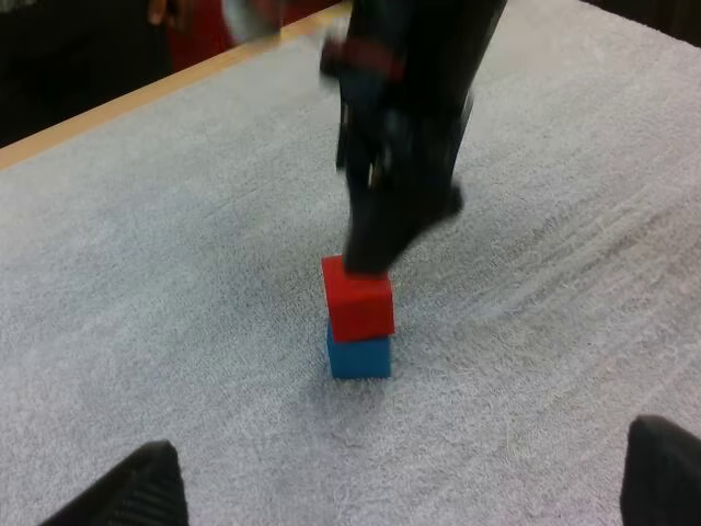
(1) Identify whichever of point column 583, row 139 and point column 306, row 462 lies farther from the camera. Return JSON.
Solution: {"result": "point column 583, row 139"}
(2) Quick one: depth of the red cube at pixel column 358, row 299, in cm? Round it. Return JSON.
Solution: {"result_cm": 38}
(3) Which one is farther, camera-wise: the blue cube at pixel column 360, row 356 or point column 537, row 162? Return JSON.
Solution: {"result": "point column 537, row 162"}
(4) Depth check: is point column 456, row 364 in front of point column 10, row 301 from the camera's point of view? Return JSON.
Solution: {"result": true}
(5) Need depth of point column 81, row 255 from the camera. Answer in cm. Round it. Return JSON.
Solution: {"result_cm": 54}
